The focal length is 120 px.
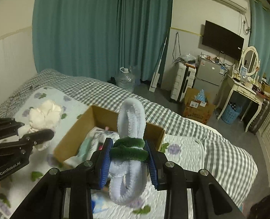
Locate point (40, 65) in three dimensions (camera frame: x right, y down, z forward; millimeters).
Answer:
(-897, -428, 795)

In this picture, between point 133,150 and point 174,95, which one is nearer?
point 133,150

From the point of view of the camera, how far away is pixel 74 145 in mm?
290

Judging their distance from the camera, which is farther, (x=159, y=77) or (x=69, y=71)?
(x=159, y=77)

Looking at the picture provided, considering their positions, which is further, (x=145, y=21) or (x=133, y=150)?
(x=145, y=21)

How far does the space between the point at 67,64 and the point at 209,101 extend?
202.6 cm

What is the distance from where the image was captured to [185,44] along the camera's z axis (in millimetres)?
1577

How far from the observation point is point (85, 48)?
130.8 cm

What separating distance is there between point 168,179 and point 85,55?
166.0 centimetres

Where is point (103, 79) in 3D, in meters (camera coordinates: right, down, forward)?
(-0.533, -0.521, 1.946)

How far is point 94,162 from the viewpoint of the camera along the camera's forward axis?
0.078 metres

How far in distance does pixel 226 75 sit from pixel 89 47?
2.159 metres

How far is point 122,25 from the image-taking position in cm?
173.0

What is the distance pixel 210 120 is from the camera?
5.084 feet

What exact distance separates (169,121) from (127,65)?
79.75 inches

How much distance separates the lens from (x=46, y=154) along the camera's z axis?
0.277m

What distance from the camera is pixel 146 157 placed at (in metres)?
0.094

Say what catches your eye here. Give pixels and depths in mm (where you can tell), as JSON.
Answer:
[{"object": "blue packet", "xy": [98, 202], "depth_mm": 209}, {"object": "checked sheet", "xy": [195, 126], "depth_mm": 426}, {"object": "floor box", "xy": [198, 107], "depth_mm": 1317}, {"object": "dressing table", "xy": [243, 89]}, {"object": "bed stand teal curtains", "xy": [100, 30], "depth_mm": 1424}, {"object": "green band", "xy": [130, 154]}]
